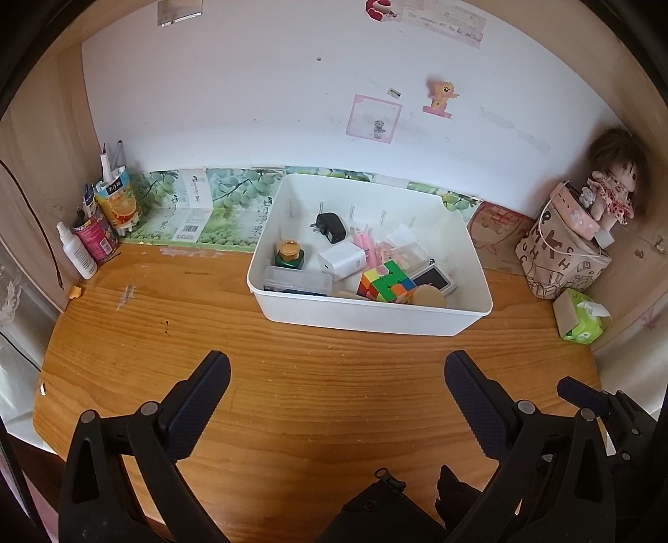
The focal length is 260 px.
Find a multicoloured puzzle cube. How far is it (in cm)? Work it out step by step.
Position in the image: (383, 283)
Endpoints: (362, 274), (414, 289)
Span in pixels = √((414 − 362)² + (289 − 274)²) = 54 px
Real span ≈ 7.3 cm
Depth = focal length × real span ÷ span in pixels = 260 × 7.3 ÷ 54 = 35.1 cm
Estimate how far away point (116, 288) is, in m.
0.336
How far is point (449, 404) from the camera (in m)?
0.296
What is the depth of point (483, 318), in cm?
38.6
